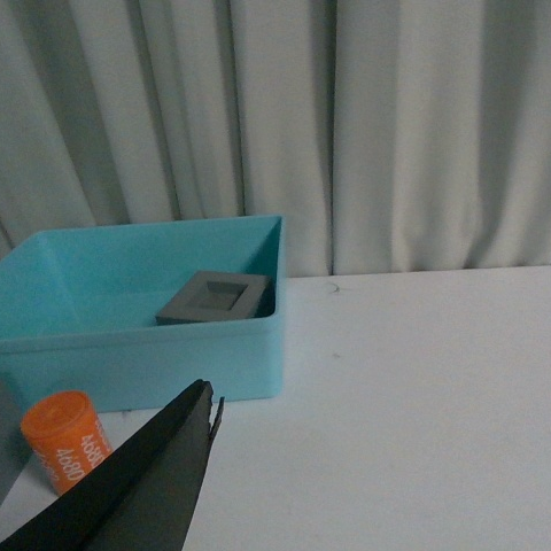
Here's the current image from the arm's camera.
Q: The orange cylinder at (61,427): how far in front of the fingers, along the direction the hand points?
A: 152 millimetres
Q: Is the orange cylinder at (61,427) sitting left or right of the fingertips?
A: left
